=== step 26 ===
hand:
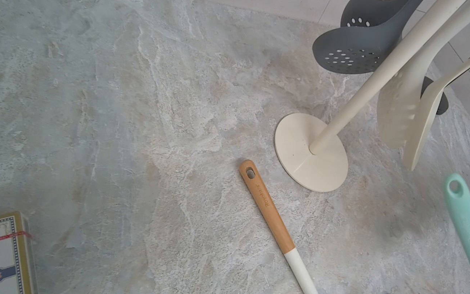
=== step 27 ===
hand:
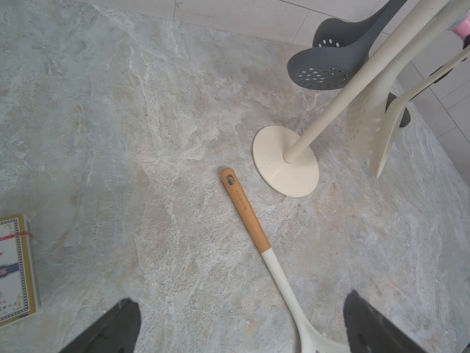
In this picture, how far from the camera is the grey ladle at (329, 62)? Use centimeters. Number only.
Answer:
26.1
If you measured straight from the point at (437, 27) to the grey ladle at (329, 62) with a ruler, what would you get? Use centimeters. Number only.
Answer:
9.9
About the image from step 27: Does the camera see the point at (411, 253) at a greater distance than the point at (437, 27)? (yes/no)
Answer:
Yes.
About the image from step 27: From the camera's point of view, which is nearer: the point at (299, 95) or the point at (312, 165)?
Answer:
point at (312, 165)
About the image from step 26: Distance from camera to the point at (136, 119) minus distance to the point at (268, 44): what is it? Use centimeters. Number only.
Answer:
-16.2
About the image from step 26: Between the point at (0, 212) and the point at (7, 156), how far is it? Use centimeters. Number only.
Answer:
5.4
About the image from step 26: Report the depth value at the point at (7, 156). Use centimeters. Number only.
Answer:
26.7
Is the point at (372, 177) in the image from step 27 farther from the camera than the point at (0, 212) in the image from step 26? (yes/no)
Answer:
Yes.
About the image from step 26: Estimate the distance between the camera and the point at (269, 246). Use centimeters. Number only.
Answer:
29.0
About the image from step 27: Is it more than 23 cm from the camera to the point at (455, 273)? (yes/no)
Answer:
Yes.
